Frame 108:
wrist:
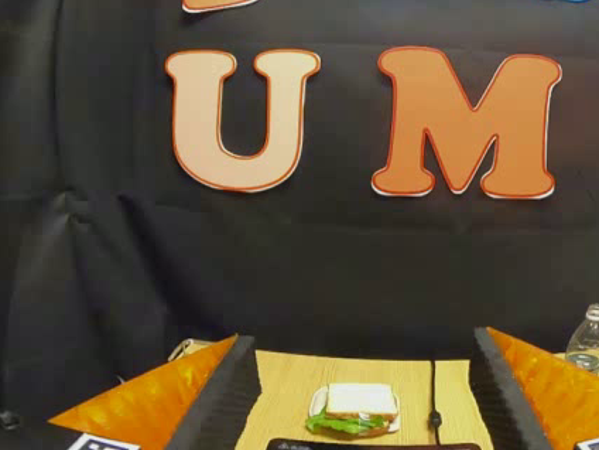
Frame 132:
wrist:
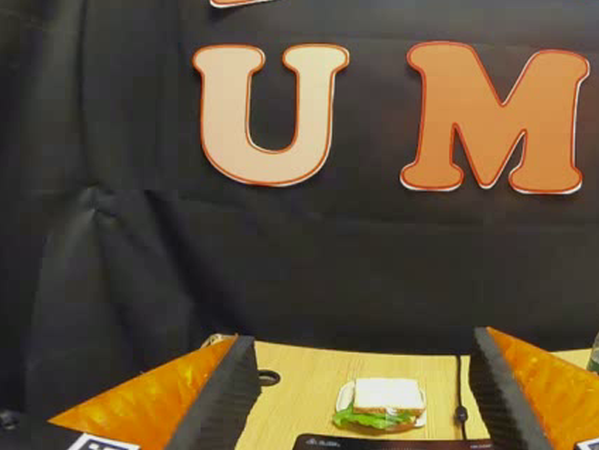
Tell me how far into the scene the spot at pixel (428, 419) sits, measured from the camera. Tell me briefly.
Looks like 63.5 centimeters.
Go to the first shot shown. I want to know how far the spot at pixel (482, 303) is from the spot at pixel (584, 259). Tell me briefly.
Just about 22.8 centimeters.
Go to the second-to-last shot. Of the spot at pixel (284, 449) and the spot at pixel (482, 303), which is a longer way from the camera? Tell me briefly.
The spot at pixel (482, 303), by depth.
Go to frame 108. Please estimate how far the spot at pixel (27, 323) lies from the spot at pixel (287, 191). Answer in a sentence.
I'd say 61.1 centimeters.
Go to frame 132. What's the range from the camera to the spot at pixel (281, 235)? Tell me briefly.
Depth: 93.4 centimeters.
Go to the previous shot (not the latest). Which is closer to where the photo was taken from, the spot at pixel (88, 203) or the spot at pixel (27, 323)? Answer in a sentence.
The nearer one is the spot at pixel (27, 323).
